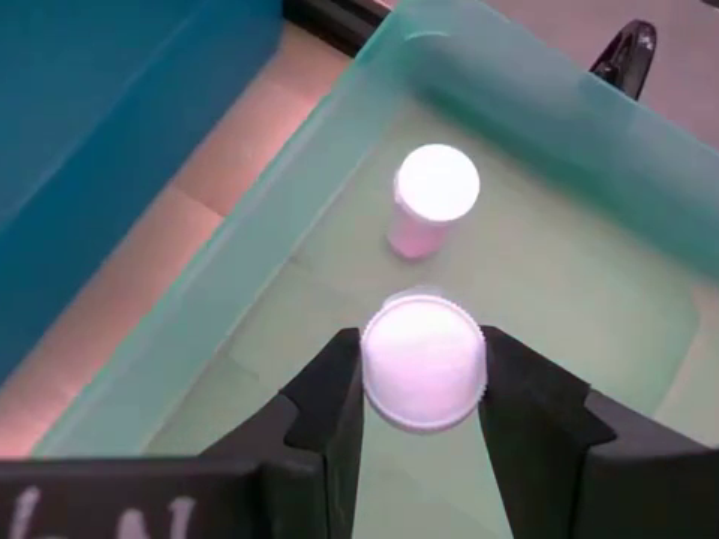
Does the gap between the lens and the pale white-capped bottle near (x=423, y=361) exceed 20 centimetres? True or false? False
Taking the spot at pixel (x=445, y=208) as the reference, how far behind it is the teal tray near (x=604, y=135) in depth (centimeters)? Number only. 2.7
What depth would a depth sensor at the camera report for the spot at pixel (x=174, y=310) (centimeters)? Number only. 14.7
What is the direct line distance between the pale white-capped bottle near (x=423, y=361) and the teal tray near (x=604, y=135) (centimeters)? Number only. 13.9
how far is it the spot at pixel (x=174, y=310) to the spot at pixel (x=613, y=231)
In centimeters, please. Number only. 18.8
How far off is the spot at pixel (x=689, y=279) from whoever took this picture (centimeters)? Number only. 21.5
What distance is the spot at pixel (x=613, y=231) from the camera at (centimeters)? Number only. 21.9
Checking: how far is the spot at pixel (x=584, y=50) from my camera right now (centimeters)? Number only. 24.3
